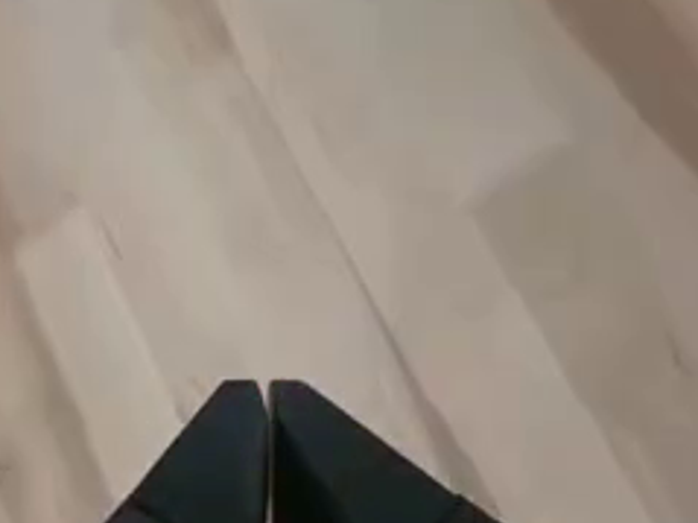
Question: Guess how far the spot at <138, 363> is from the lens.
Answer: about 0.390 metres

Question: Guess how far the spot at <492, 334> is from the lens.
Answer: about 0.360 metres

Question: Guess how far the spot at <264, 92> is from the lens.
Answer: about 0.393 metres

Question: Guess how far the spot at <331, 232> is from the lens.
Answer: about 0.379 metres

